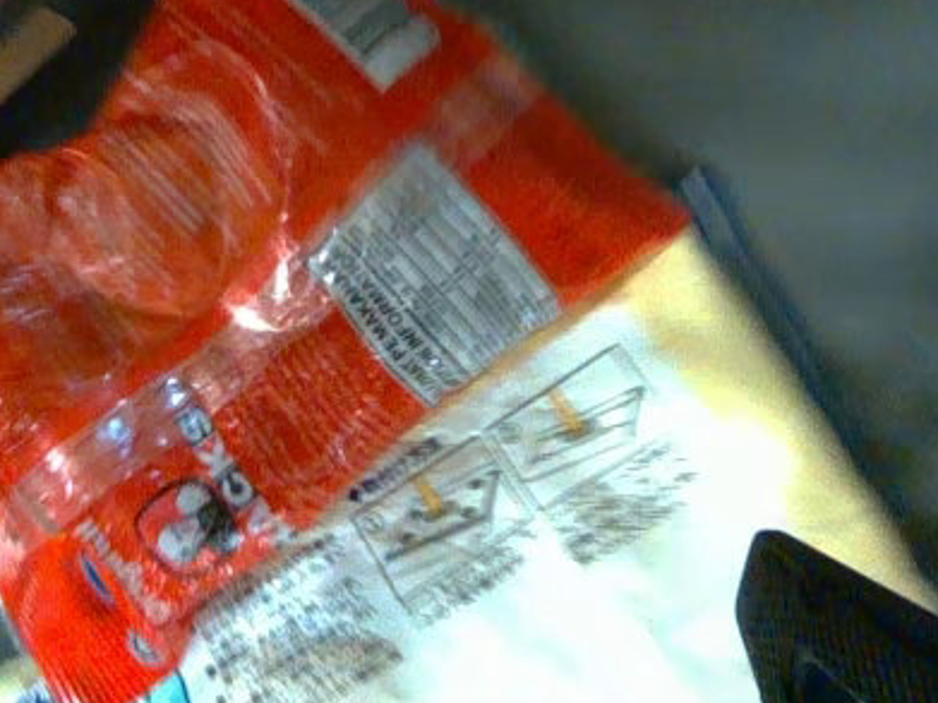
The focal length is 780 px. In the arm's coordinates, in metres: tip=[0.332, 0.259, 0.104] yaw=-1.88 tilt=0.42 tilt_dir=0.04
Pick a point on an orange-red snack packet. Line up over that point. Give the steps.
Orange-red snack packet: at (169, 315)
Spot straight below the gripper: (409, 451)
Error right in the image ~ -0.044 m
Error up in the image ~ 0.028 m
Image right, in the arm's axes = (cos(yaw), sin(yaw)) = (cos(-1.88), sin(-1.88)) = (-0.304, -0.953)
Image up, in the arm's axes = (-sin(yaw), cos(yaw)) = (0.953, -0.304)
Move = error right * image right + error up * image up = -0.044 * (-0.304, -0.953) + 0.028 * (0.953, -0.304) = (0.040, 0.033) m
New position = tip + move = (0.332, 0.259) + (0.040, 0.033) = (0.372, 0.292) m
Length of the move = sqrt(0.040**2 + 0.033**2) = 0.052 m
Lined up before the move (within 0.02 m)? 0.052 >= 0.02, so no
